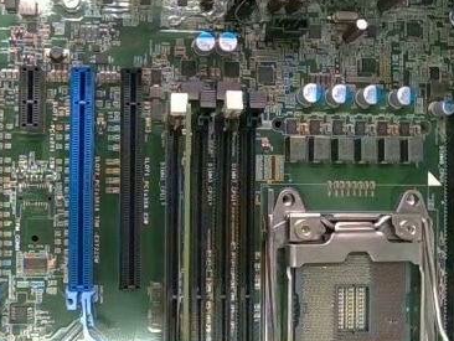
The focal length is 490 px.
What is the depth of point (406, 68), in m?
0.217
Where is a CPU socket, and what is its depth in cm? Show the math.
Position in the image: (355, 335)
Opposite edges: (263, 305), (439, 307)
Size in pixels = √((439 − 263)² + (307 − 305)²) = 176 px
Physical size ≈ 7.9 cm
Depth = focal length × physical size / size in pixels = 490 × 7.9 / 176 = 22.0 cm
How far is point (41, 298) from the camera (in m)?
0.205
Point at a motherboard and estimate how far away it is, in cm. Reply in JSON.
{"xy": [77, 174], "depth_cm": 20.0}
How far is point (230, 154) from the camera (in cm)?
20.9
